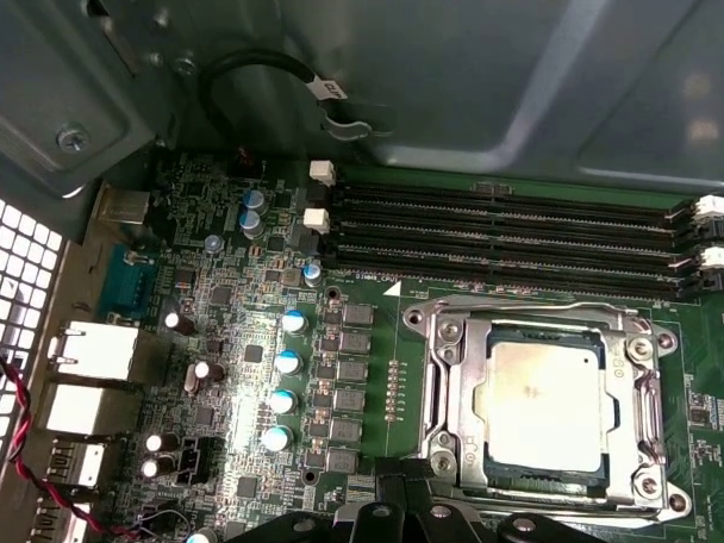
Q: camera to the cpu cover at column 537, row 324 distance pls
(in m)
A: 0.174 metres
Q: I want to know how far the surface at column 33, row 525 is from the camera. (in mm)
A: 146 millimetres
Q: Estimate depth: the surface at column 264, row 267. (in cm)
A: 18.6 centimetres
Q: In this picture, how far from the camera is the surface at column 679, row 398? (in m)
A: 0.169 metres
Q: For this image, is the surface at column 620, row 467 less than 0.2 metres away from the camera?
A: yes
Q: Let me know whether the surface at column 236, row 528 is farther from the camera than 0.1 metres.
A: yes
